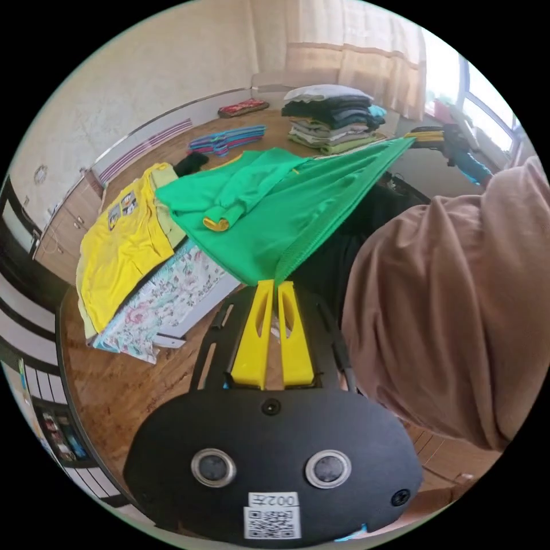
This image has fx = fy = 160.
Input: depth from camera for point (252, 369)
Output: 2.5 in or so.
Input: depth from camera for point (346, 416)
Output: 1.6 in or so.
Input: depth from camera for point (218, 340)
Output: 2.9 in or so.
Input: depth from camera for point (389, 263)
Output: 7.4 in or so.
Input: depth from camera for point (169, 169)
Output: 21.2 in or so.
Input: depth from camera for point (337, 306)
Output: 8.7 in or so.
